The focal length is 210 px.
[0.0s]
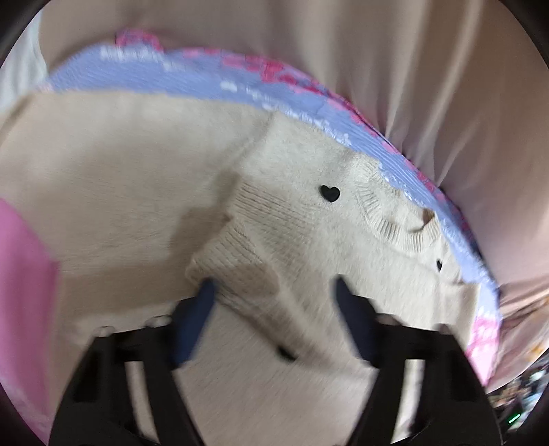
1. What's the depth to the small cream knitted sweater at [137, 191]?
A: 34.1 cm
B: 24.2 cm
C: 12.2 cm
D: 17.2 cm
C
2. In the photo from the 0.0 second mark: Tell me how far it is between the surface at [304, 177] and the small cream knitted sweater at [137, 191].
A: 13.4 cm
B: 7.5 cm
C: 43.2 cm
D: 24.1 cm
A
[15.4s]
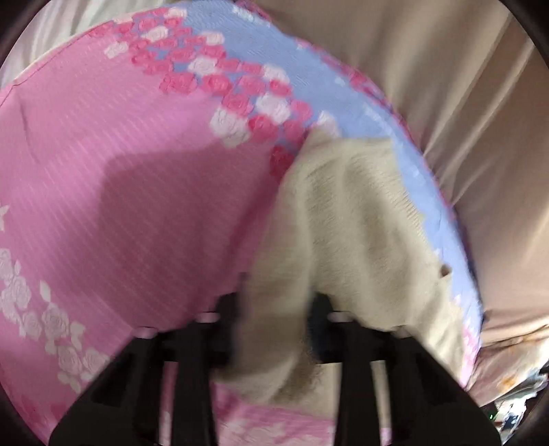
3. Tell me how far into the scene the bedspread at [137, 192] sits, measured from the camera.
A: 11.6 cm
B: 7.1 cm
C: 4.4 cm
A
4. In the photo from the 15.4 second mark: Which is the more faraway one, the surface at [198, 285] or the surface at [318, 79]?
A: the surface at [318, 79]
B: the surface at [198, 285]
A
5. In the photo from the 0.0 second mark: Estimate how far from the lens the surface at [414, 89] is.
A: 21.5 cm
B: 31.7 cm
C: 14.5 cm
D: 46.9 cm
A
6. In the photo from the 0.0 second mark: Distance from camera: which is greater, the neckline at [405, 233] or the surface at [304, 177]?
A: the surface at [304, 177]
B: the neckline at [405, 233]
B
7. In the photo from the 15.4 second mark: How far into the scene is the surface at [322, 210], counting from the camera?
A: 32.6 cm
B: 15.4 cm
B
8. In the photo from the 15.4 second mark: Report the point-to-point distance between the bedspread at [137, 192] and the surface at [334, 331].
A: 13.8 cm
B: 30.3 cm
A
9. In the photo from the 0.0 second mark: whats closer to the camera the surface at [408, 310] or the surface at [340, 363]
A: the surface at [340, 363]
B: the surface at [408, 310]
A
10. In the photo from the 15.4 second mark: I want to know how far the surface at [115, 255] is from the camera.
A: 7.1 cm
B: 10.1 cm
B
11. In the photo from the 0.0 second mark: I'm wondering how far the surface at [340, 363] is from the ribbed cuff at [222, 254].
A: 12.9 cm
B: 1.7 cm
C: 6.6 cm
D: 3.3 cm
A
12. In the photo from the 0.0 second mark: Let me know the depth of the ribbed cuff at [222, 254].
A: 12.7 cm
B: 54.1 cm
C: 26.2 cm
A
